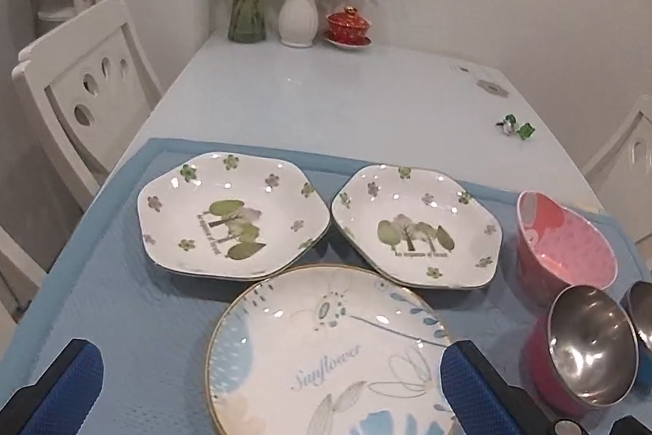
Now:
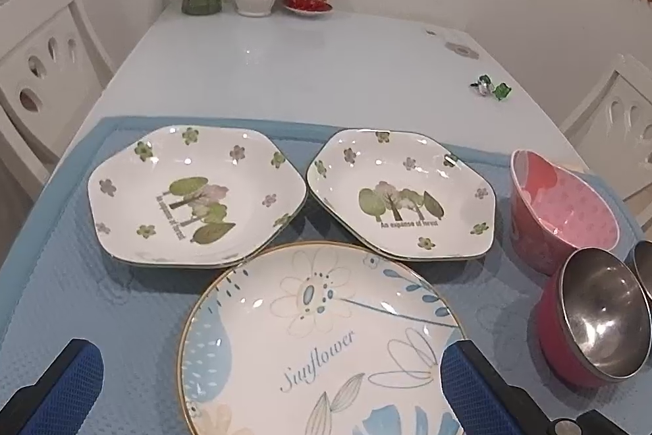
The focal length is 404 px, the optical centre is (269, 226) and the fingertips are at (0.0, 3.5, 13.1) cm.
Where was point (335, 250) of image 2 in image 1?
[350, 273]
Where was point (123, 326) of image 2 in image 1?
[160, 325]
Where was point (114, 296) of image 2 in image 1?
[154, 299]
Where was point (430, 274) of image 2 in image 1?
[434, 300]
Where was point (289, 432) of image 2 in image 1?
[295, 425]
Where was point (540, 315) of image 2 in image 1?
[531, 344]
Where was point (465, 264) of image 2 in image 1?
[468, 294]
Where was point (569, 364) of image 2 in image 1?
[555, 392]
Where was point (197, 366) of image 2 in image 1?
[223, 362]
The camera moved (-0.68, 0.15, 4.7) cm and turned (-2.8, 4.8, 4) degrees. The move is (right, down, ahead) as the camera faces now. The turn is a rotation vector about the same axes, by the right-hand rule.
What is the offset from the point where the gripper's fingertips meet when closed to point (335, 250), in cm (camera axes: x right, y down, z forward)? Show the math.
Match in image 1: (350, 273)
Lens distortion: too large to triangulate
Depth by eye ≈ 30.4 cm
Right of the camera = (x − centre x) × depth ÷ focal length = (335 − 269) × 30.4 ÷ 404 = 5.0 cm
Down from the camera = (y − centre y) × depth ÷ focal length = (250 − 226) × 30.4 ÷ 404 = 1.8 cm
Offset = (right, down, depth) − fingertips = (5.0, 1.8, 30.4) − (0.0, 3.5, 13.1) = (5.0, -1.7, 17.3) cm
Is that point where the fingertips would close? no
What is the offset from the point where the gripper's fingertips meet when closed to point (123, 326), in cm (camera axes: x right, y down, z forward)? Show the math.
Match in image 1: (160, 325)
Lens distortion: too large to triangulate
Depth by eye ≈ 27.4 cm
Right of the camera ≈ -10.6 cm
Down from the camera ≈ 7.3 cm
Offset = (right, down, depth) − fingertips = (-10.6, 7.3, 27.4) − (0.0, 3.5, 13.1) = (-10.6, 3.8, 14.3) cm
Is that point where the fingertips would close? no
